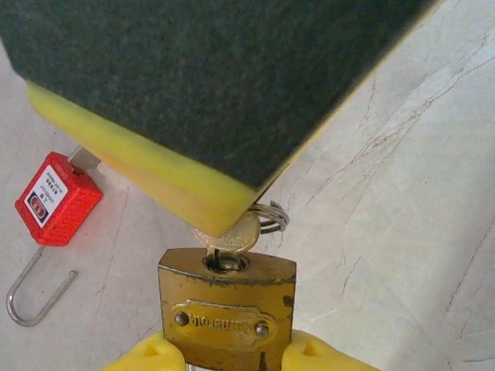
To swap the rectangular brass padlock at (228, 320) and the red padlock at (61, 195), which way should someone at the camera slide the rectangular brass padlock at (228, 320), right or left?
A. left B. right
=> A
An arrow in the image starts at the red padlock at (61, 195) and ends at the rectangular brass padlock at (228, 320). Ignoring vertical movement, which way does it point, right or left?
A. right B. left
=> A
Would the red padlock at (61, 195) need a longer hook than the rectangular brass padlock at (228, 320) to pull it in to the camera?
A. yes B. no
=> A
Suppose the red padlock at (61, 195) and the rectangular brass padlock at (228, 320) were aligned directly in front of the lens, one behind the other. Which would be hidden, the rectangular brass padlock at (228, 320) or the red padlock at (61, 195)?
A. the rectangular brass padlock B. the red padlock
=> B
